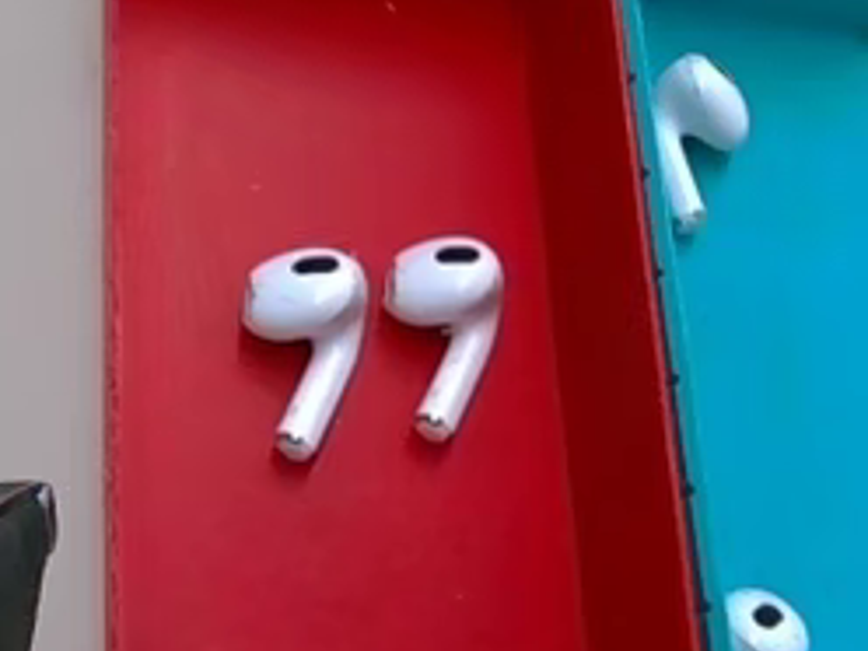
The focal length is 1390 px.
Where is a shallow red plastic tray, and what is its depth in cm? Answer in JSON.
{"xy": [393, 635], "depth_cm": 20.0}
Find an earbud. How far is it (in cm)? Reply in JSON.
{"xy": [309, 295], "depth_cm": 20.1}
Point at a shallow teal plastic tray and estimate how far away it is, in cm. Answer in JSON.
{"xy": [820, 432], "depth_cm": 23.4}
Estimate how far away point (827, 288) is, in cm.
24.4
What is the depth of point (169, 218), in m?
0.211
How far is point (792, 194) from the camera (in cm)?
24.9
